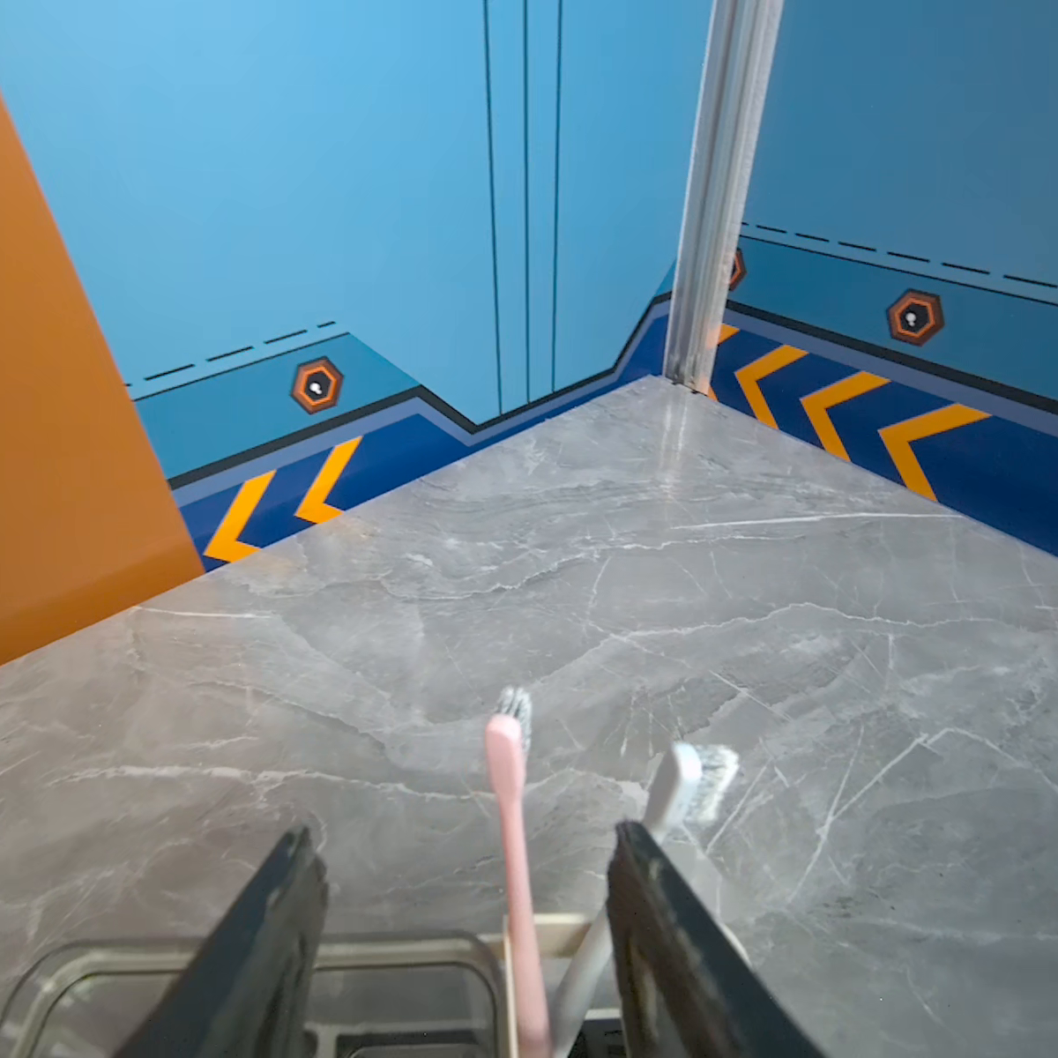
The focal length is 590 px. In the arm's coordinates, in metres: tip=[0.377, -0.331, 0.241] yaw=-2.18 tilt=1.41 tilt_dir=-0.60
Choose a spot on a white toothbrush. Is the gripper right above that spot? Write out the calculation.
White toothbrush: at (699, 769)
Spot straight below the gripper: below the picture
Gap right in the picture ≈ 0.054 m
Gap up in the picture ≈ 0.036 m
Picture right, in the arm's axes = (cos(yaw), sin(yaw)) = (cos(-2.18), sin(-2.18)) = (-0.572, -0.820)
Picture up, in the arm's axes = (-sin(yaw), cos(yaw)) = (0.820, -0.572)
Move = gap right × picture right + gap up × picture up = 0.054 × (-0.572, -0.820) + 0.036 × (0.820, -0.572) = (-0.001, -0.065) m
Goal = tip + move = (0.377, -0.331) + (-0.001, -0.065) = (0.376, -0.396) m
Length of the move = √((-0.001)² + (-0.065)²) = 0.065 m
Lined up (within 0.02 m)? 0.065 ≥ 0.02, so no
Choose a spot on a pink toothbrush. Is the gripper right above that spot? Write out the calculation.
Pink toothbrush: at (511, 725)
Spot straight below the gripper: below the picture
Gap right in the picture ≈ 0.010 m
Gap up in the picture ≈ 0.050 m
Picture right, in the arm's axes = (cos(yaw), sin(yaw)) = (cos(-2.18), sin(-2.18)) = (-0.572, -0.820)
Picture up, in the arm's axes = (-sin(yaw), cos(yaw)) = (0.820, -0.572)
Move = gap right × picture right + gap up × picture up = 0.010 × (-0.572, -0.820) + 0.050 × (0.820, -0.572) = (0.035, -0.037) m
Goal = tip + move = (0.377, -0.331) + (0.035, -0.037) = (0.412, -0.368) m
Length of the move = √(0.035² + (-0.037)²) = 0.051 m
Lined up (within 0.02 m)? 0.051 ≥ 0.02, so no
